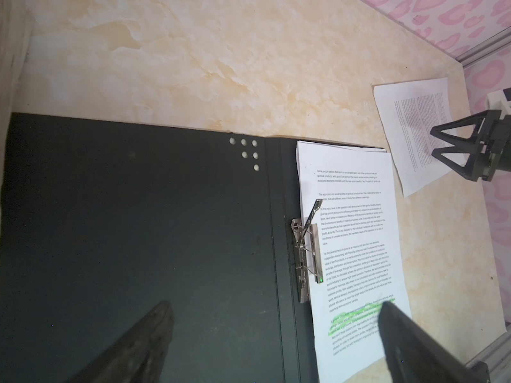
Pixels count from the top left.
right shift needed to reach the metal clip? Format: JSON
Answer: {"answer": true}
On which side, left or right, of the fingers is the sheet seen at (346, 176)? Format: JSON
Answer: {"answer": "right"}
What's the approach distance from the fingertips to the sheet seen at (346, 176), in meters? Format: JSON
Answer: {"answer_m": 0.247}
